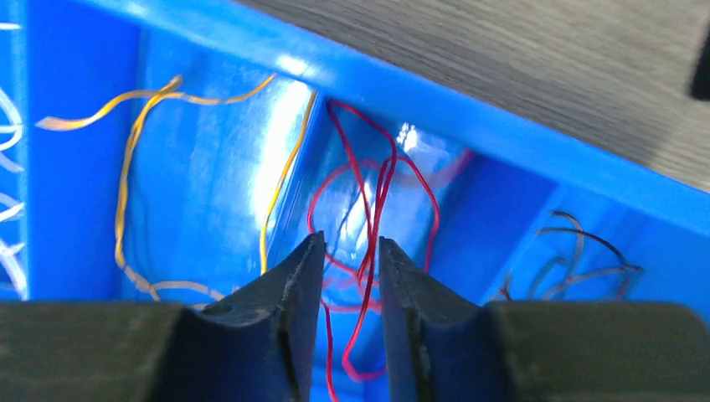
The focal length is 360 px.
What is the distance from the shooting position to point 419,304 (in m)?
0.077

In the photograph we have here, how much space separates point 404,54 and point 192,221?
13.4 centimetres

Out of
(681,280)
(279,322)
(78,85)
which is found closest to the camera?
(279,322)

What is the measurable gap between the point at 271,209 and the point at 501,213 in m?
0.109

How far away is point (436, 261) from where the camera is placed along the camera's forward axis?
0.193 m

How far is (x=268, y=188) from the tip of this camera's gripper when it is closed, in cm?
5.6

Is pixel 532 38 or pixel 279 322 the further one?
pixel 532 38

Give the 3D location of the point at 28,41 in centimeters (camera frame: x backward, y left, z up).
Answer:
(-10.1, 9.2, 4.5)

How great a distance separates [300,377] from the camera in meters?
0.093

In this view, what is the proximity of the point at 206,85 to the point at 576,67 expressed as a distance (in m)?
0.164

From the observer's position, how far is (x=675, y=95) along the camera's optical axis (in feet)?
0.538

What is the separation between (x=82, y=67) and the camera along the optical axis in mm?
124

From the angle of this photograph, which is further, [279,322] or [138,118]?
[138,118]

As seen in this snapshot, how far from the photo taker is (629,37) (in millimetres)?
154

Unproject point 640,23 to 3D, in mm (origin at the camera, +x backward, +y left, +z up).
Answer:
(-152, -120, 76)

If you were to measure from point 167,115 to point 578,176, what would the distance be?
0.164m

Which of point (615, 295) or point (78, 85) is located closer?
point (78, 85)

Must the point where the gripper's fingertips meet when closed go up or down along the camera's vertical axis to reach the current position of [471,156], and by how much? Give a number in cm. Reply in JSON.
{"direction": "up", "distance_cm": 3.9}

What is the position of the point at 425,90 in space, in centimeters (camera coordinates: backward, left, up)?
(-8.1, -1.5, 2.5)

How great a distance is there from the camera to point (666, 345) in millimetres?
32

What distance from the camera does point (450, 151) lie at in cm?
17.2

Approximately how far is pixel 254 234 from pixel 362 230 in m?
0.057

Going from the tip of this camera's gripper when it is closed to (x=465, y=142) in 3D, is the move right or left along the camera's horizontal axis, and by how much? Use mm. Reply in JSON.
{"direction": "right", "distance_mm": 29}

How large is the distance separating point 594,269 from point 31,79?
0.802 feet

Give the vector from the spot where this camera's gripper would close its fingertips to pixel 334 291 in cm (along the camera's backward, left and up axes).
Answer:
(-5.7, 1.0, -3.4)

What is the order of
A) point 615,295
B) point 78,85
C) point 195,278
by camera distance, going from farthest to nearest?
point 195,278 → point 615,295 → point 78,85

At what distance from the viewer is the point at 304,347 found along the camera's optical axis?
0.325 feet
